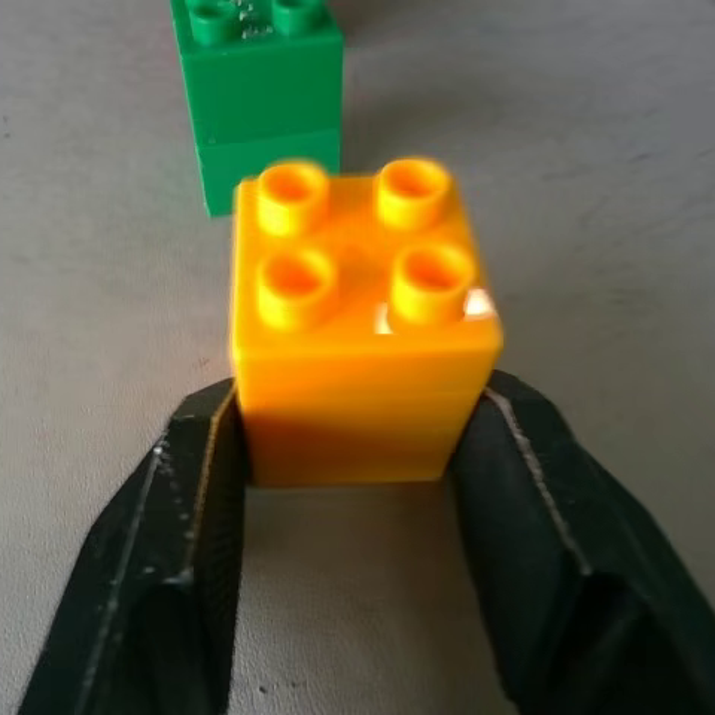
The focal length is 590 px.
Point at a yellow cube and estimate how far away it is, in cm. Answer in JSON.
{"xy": [355, 343], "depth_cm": 7.0}
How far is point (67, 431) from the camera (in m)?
0.10
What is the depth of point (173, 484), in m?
0.07
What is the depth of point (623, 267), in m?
0.12
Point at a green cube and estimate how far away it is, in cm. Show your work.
Location: (259, 90)
Endpoints: (190, 109), (341, 84)
Apparent size = sqrt((341 - 190)^2 + (109 - 84)^2) = 153 px
True size: about 3.1 cm
Distance from the camera = focal length * true size / apparent size = 590 * 3.1 / 153 = 12.0 cm
